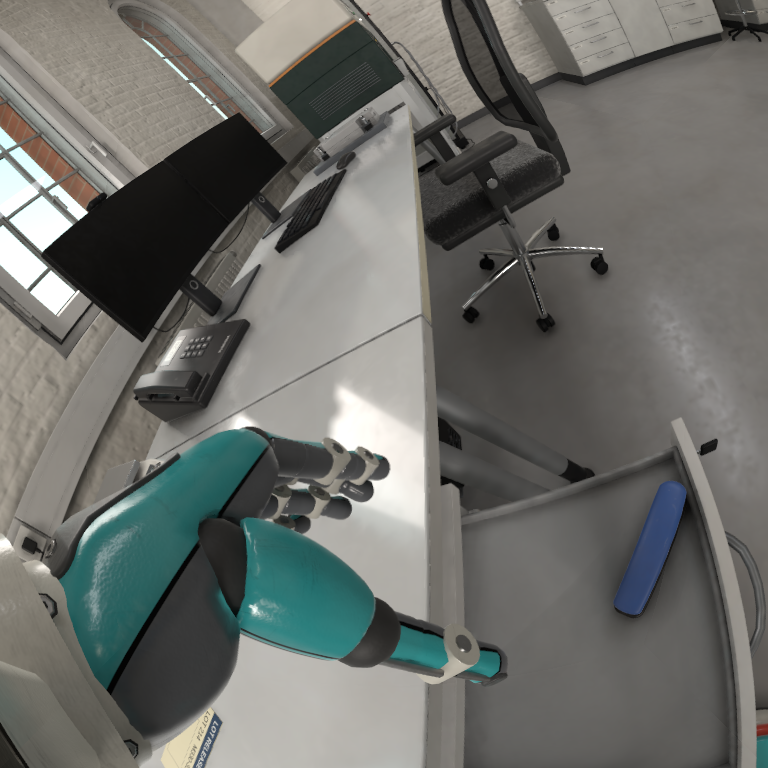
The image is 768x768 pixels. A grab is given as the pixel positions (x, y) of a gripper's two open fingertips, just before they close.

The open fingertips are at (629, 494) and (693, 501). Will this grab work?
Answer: No

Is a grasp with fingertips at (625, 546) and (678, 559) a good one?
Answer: Yes

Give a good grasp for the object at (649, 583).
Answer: [[629, 542], [676, 558]]

